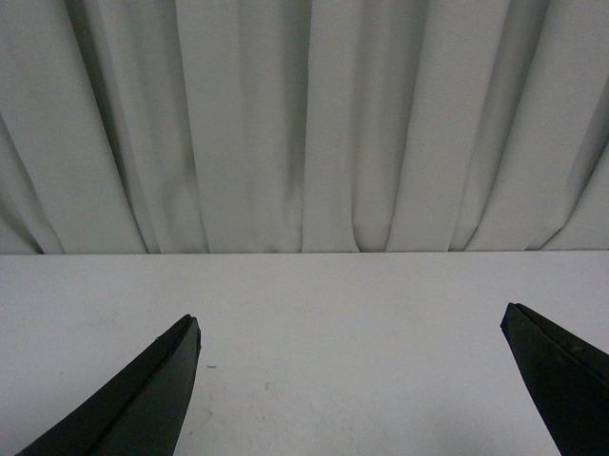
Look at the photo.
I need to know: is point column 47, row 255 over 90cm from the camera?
no
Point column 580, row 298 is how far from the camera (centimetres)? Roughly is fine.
49cm
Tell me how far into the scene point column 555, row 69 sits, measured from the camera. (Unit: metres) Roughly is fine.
0.40m
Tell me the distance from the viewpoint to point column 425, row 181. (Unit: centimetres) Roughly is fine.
48cm
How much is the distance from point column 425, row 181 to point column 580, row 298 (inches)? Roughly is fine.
10in
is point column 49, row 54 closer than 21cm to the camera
no
